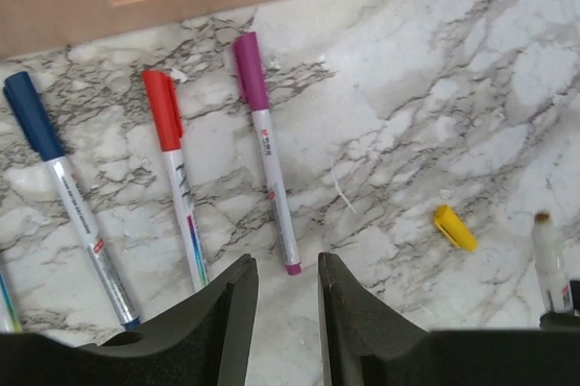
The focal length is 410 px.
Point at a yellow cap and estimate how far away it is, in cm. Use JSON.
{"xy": [446, 221], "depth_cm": 28.1}
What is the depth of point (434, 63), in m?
0.273
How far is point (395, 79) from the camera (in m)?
0.265
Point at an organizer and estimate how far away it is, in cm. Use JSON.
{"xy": [32, 2], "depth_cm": 14.6}
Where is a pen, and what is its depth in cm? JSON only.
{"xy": [247, 56], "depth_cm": 22.2}
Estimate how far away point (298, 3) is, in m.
0.237
